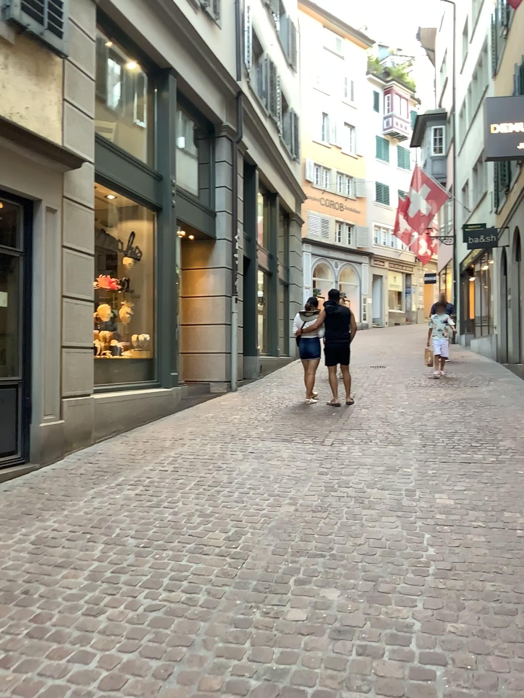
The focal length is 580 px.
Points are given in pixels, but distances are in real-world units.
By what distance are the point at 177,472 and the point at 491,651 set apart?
297 cm

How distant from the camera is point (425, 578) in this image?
282 centimetres

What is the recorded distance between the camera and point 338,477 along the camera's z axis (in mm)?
4562

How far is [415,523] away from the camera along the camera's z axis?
3.54 m

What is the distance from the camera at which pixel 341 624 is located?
2.43 metres

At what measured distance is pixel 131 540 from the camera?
338 cm

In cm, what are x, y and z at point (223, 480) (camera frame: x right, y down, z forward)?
(-29, 108, 454)

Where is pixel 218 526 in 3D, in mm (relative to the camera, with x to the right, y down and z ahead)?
(-262, 1141, 3586)

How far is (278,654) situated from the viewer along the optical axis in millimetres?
2238

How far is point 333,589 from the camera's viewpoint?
2.74 meters

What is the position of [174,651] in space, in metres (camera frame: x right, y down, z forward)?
(-0.34, 1.22, 2.28)

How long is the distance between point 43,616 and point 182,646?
0.68m

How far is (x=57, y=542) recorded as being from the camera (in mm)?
3355

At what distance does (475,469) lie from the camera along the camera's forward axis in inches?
183
